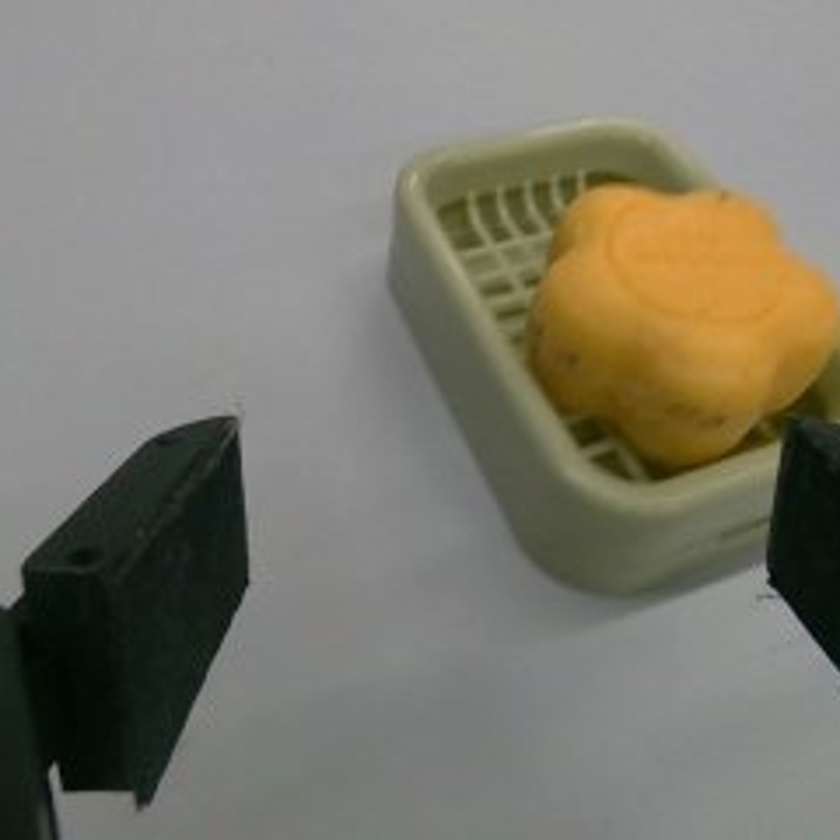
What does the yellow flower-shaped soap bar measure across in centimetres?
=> 6.3cm
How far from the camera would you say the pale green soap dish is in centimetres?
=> 14.7cm
